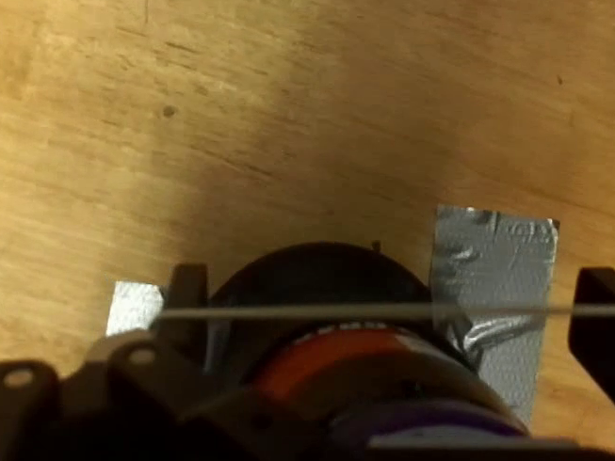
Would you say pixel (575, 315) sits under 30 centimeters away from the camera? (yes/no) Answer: Yes.
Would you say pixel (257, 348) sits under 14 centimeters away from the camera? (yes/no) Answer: No.
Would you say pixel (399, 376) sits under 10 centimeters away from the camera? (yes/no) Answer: No.
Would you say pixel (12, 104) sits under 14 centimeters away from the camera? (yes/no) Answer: No.
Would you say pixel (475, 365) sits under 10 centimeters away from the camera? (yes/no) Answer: No.
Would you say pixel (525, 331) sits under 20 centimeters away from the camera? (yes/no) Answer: No.
